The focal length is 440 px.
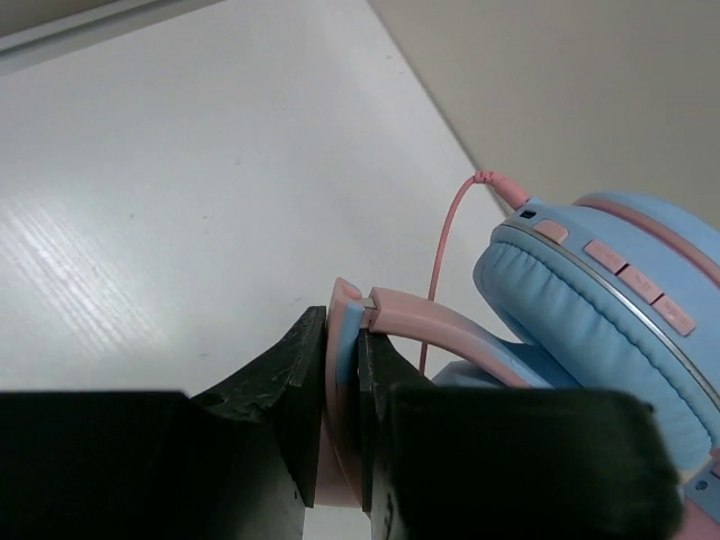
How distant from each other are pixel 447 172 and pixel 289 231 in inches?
9.48

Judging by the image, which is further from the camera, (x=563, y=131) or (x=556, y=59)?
(x=563, y=131)

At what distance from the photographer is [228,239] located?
0.433 meters

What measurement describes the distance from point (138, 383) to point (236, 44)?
0.359 m

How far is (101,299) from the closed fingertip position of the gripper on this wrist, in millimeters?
309

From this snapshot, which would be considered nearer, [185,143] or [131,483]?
[131,483]

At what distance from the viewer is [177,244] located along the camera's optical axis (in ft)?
1.342

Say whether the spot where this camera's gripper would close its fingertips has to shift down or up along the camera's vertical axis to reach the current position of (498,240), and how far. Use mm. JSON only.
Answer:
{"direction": "up", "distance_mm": 26}

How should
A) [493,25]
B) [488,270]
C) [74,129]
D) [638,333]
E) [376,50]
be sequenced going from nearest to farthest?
[638,333], [488,270], [74,129], [493,25], [376,50]

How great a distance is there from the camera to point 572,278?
11.0 centimetres

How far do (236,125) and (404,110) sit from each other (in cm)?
22.3

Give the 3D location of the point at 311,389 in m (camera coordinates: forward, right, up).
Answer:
(0.106, -0.012, -0.028)

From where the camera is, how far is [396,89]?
568 millimetres

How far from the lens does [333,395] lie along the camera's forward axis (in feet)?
0.379

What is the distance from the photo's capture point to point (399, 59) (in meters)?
0.579

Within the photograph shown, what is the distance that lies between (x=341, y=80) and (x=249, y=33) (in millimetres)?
115

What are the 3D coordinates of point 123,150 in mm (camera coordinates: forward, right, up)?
(401, -217, 114)

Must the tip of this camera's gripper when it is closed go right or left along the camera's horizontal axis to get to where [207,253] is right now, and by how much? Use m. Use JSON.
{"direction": "left", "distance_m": 0.139}

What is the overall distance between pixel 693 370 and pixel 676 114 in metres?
0.411

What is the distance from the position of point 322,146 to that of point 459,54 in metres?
0.202

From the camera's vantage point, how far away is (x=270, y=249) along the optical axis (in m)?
0.451

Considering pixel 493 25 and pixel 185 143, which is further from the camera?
pixel 493 25

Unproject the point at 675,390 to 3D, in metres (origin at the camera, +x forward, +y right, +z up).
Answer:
(0.102, 0.074, -0.027)

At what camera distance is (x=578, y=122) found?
1.549ft

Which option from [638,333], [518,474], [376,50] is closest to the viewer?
[518,474]

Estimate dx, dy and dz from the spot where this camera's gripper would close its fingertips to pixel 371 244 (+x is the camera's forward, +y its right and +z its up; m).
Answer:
(0.360, 0.020, 0.051)

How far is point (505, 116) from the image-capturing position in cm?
53.0
